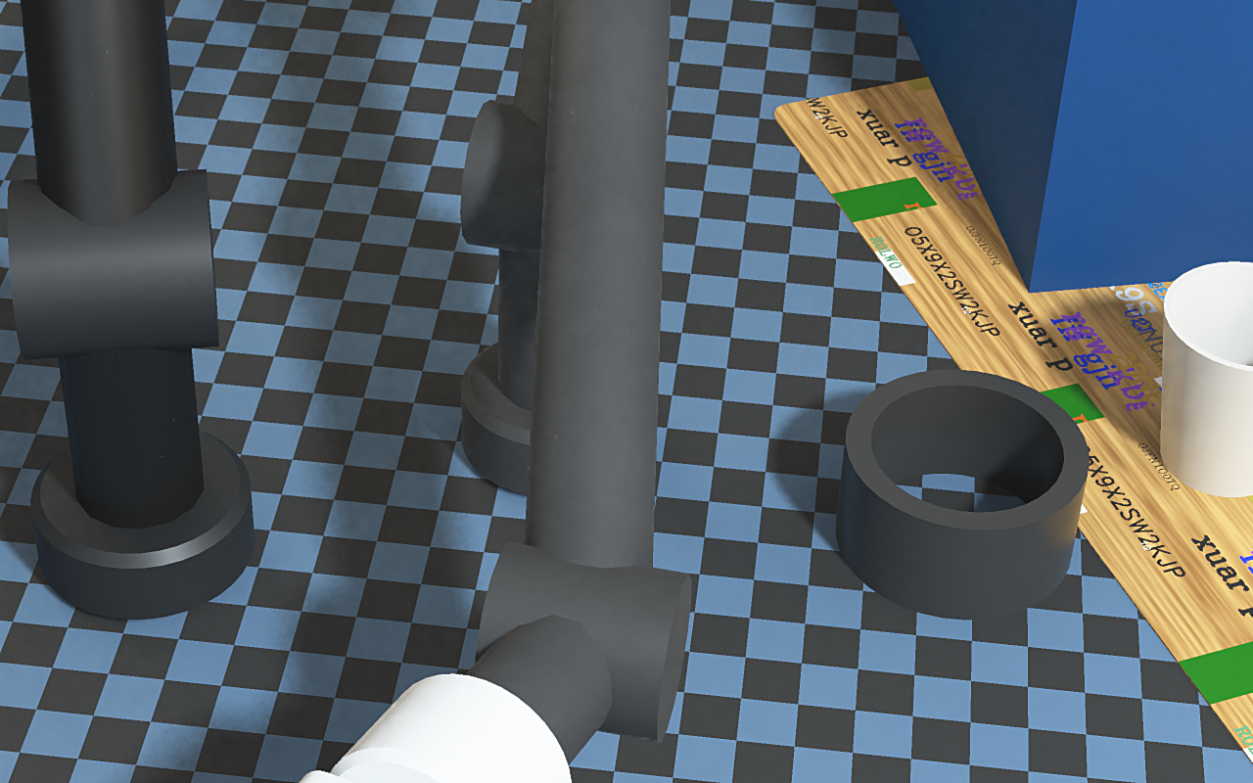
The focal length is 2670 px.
Of the surface at <1036, 398> and the surface at <491, 72>, the one sitting further away is the surface at <491, 72>.
The surface at <565, 163> lies at roughly 94.6 cm from the camera.
Of the surface at <667, 332> and the surface at <145, 542>, the one in front from the camera's view is the surface at <145, 542>.
The actual distance between the surface at <1036, 398> and the surface at <145, 542> is close to 35.7 cm.
The distance between the lens and the surface at <672, 564> is 106.3 cm.
The surface at <173, 188> is at a depth of 95.0 cm.
